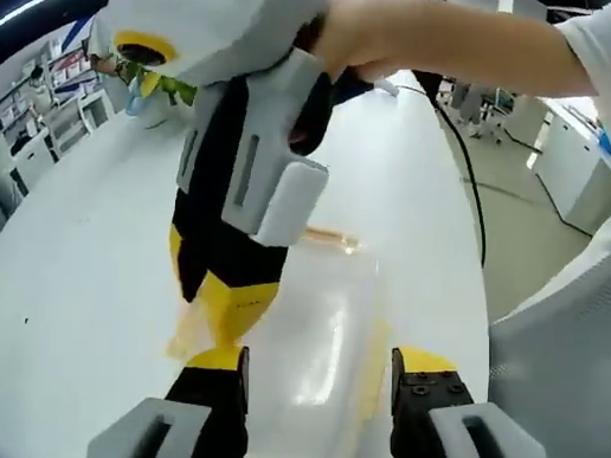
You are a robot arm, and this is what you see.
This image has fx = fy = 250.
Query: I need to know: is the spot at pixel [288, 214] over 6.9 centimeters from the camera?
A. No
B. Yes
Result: B.
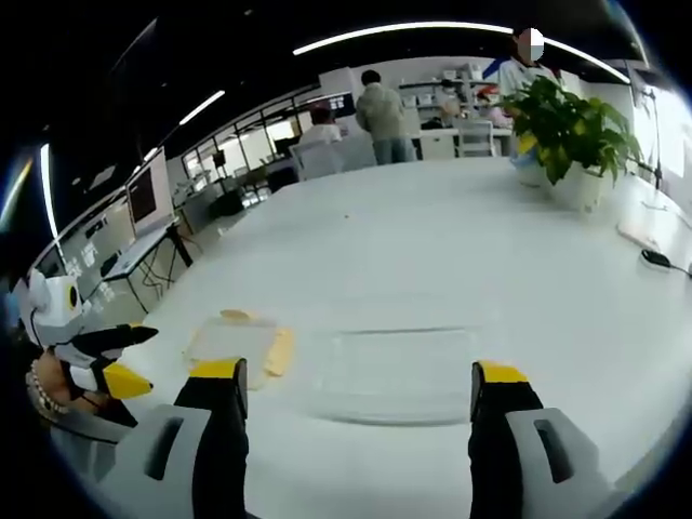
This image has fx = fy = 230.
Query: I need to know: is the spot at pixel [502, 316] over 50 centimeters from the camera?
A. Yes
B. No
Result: B.
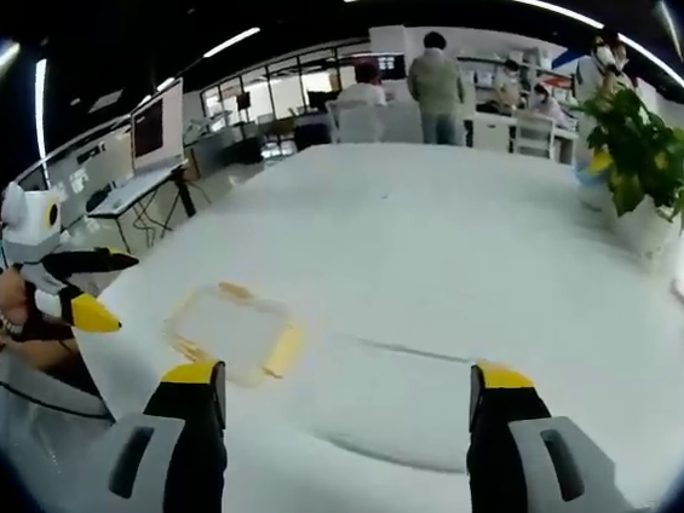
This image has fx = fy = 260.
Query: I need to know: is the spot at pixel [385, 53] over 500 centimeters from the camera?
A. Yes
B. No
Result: B.
